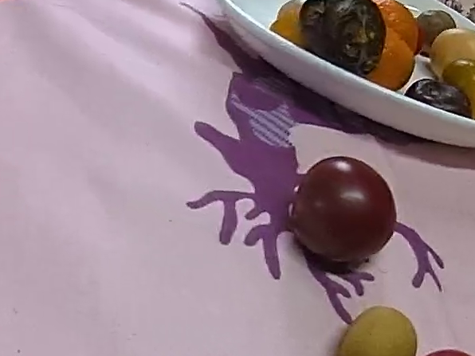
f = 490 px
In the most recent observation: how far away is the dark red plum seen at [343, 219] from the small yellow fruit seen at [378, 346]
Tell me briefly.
About 0.047 metres.

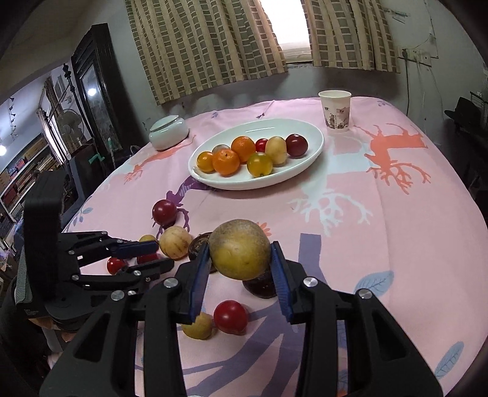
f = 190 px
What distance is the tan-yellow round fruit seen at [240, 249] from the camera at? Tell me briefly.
Looks like 0.105 metres.

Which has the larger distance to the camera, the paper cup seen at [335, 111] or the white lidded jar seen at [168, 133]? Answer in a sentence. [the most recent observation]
The white lidded jar is deeper.

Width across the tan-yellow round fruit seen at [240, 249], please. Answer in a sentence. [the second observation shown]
My estimate is 0.037 metres.

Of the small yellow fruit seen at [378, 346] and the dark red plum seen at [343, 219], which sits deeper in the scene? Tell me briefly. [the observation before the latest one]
Looks like the dark red plum.

